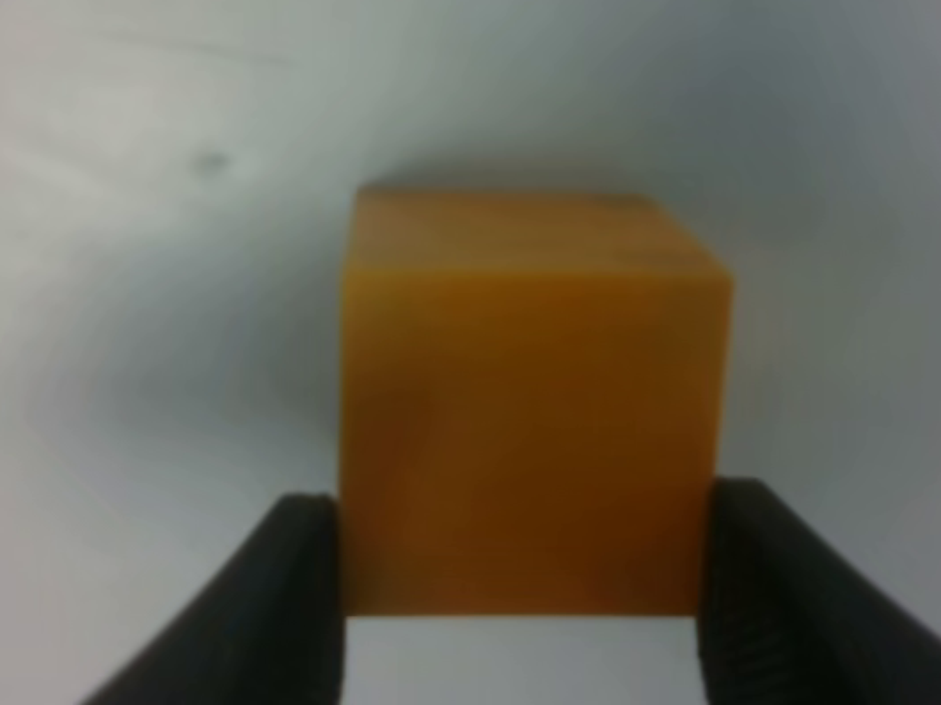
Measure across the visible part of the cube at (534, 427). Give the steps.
Real size ~ 5.2 cm
Edge pixels: (532, 614), (538, 194)
Size in pixels = sqrt((538 - 532)**2 + (614 - 194)**2) = 420 px
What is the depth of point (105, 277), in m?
0.14
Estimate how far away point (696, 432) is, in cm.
11.5
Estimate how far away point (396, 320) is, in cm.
10.8
